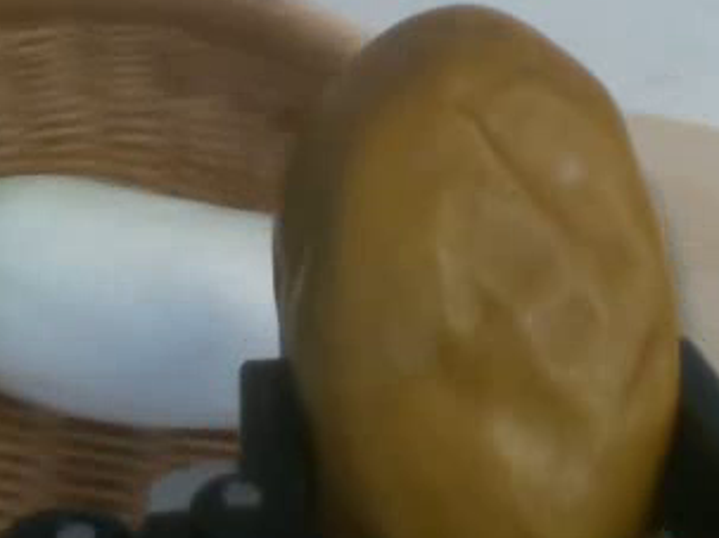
Q1. From the camera's point of view, how much farther is the white radish @ (88,297) than the point at (622,491)?
A. 82 cm B. 51 cm C. 32 cm D. 20 cm
A1. D

Q2. Give me the range from the camera to the point at (679,197).
A. 41 cm B. 83 cm C. 168 cm
A2. A

Q3. Estimate the true distance between the white radish @ (88,297) and the point at (622,491).
A. 10 cm B. 22 cm
A3. B

Q4. Is the point at (411,534) more than 27 cm from where the picture was taken?
A. No B. Yes
A4. A

Q5. Report the point-to-point distance between the point at (129,29) and the point at (88,378).
A. 6 cm B. 11 cm C. 3 cm D. 20 cm
A5. B

Q6. How far back from the lens is the point at (304,67)?
A. 77 cm B. 39 cm
A6. B

Q7. Estimate the distance between the camera and the point at (88,378).
A. 36 cm B. 22 cm
A7. A

